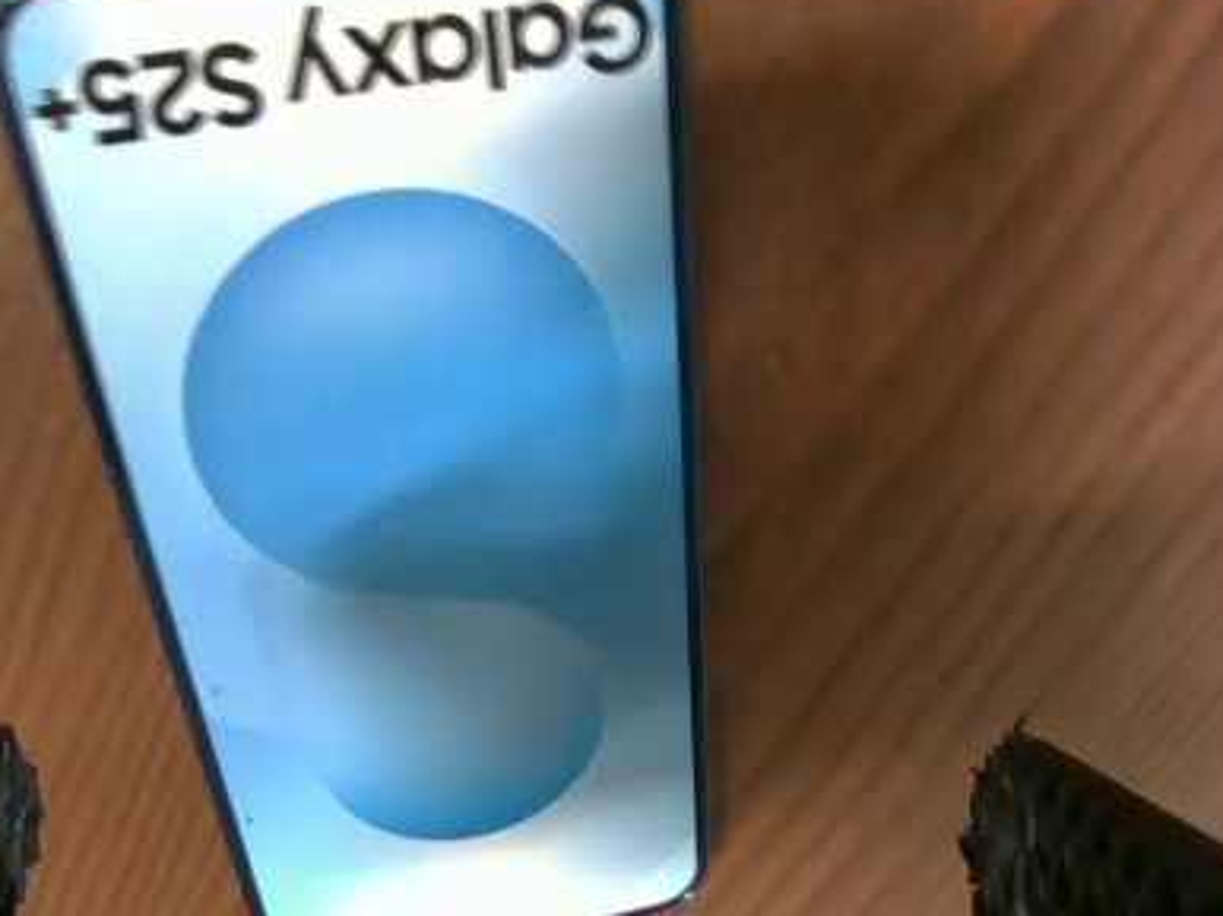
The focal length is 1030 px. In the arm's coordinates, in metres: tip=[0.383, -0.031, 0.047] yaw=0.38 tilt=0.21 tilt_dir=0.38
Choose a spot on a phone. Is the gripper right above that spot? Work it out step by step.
Phone: at (350, 125)
Where the gripper would land: (431, 514)
Offset right in the image ≈ -0.007 m
Offset up in the image ≈ 0.051 m
Image right, in the arm's axes = (cos(yaw), sin(yaw)) = (cos(0.38), sin(0.38)) = (0.929, 0.371)
Image up, in the arm's axes = (-sin(yaw), cos(yaw)) = (-0.371, 0.929)
Move = offset right × image right + offset up × image up = -0.007 × (0.929, 0.371) + 0.051 × (-0.371, 0.929) = (-0.025, 0.045) m
Target = tip + move = (0.383, -0.031) + (-0.025, 0.045) = (0.358, 0.014) m
Distance to move = √((-0.025)² + 0.045²) = 0.051 m
Lined up (within 0.02 m)? 0.051 ≥ 0.02, so no
